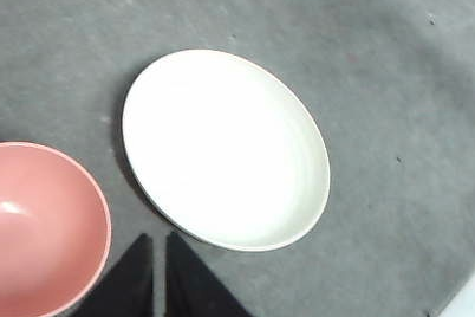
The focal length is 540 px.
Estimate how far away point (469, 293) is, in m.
0.516
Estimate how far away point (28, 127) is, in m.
0.451
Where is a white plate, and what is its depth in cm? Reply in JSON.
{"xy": [226, 149], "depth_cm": 50.4}
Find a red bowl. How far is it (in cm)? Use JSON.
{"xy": [13, 225], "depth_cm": 39.8}
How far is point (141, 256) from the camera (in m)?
0.110
